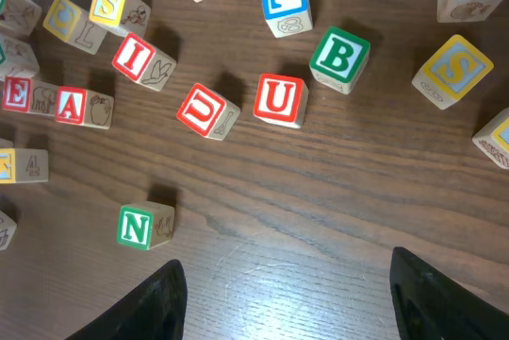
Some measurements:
After mirroring the image horizontally, which of the two has the larger x coordinate, the yellow-topped cube @ (456, 67) or the red-lettered wooden cube @ (207, 112)?
[A] the yellow-topped cube
[B] the red-lettered wooden cube
-> B
If I tell someone standing where the camera is to look right of the yellow-topped cube @ (456, 67) to find the red-lettered wooden cube @ (207, 112), is that correct advice?
[A] yes
[B] no
-> B
